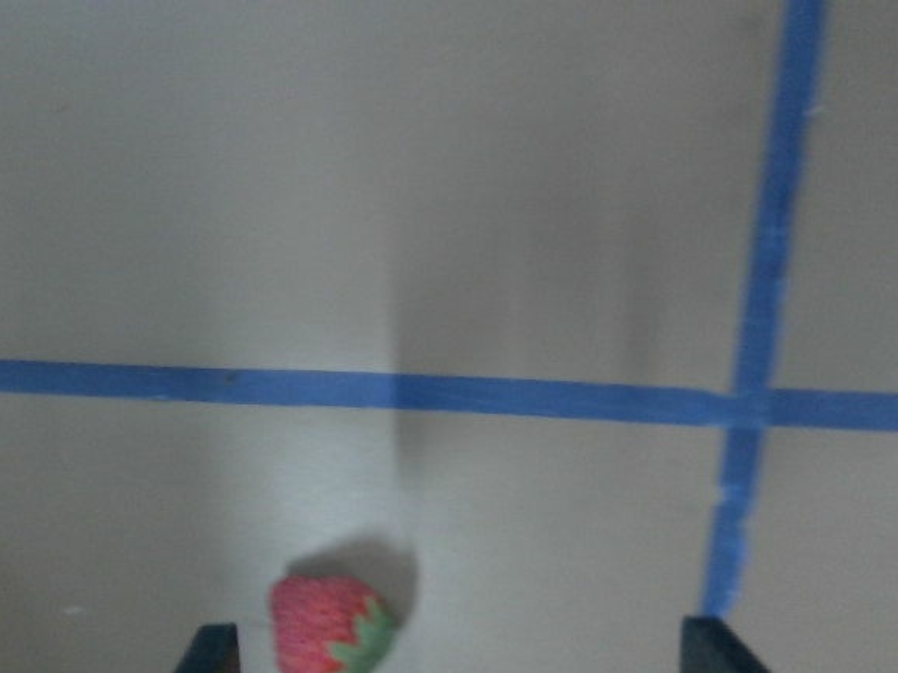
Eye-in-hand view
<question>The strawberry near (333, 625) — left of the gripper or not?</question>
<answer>yes</answer>
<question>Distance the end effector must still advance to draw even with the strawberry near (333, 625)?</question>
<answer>Around 1.0 in forward.</answer>
